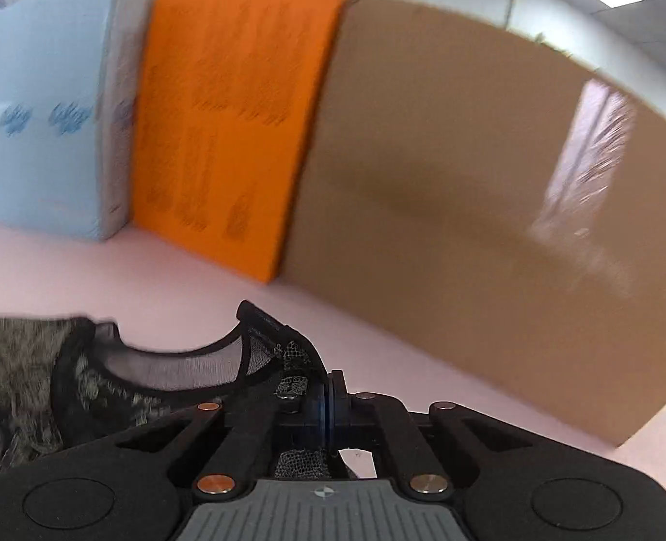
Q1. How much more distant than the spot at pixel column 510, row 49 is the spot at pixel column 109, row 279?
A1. 0.083 meters

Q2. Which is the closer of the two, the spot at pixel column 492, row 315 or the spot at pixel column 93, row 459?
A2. the spot at pixel column 93, row 459

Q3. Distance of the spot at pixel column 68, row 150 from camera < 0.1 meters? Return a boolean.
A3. false

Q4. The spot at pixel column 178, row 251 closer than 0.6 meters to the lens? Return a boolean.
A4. true

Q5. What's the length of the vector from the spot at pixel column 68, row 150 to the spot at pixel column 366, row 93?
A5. 0.300 meters

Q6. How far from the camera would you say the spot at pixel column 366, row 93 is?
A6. 0.259 meters

